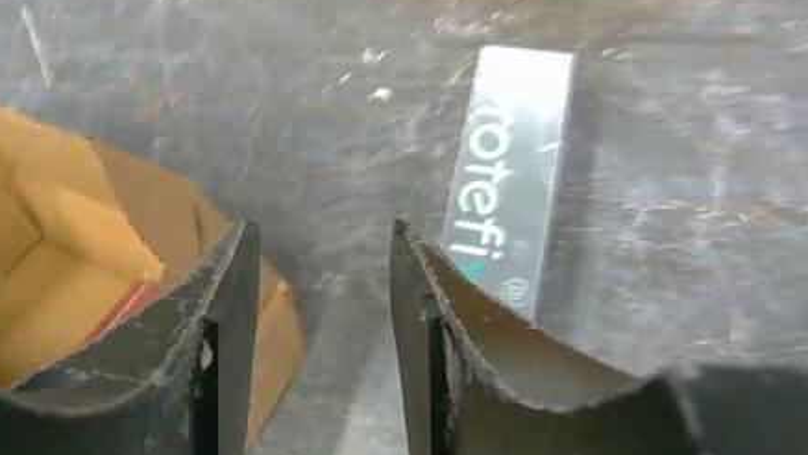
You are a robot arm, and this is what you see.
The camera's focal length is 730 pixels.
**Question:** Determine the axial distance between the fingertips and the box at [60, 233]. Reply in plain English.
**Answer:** The approach depth from the fingertips to the box at [60, 233] is about 13.4 centimeters.

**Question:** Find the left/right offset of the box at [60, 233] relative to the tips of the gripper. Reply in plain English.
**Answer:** Seen from the wrist camera, the box at [60, 233] is offset from the fingertips by 14.3 centimeters left.

